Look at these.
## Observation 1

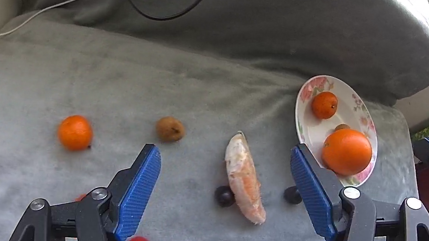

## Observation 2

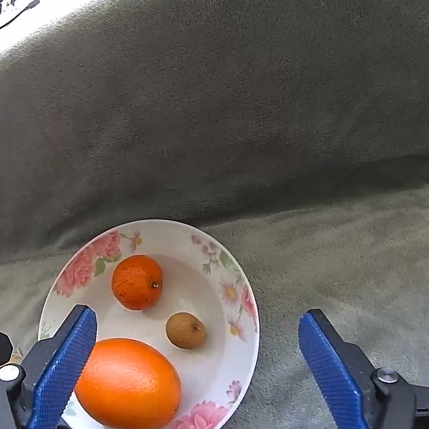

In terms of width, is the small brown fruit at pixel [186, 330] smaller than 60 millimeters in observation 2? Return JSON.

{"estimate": true}

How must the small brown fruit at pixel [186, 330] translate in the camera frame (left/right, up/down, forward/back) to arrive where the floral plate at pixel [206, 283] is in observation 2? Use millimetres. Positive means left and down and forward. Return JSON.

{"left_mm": -14, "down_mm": -30, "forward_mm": 17}

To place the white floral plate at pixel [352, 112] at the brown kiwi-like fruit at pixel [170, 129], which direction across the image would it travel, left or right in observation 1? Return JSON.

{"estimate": "left"}

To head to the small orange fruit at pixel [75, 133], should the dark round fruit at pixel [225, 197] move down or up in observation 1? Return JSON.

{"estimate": "up"}

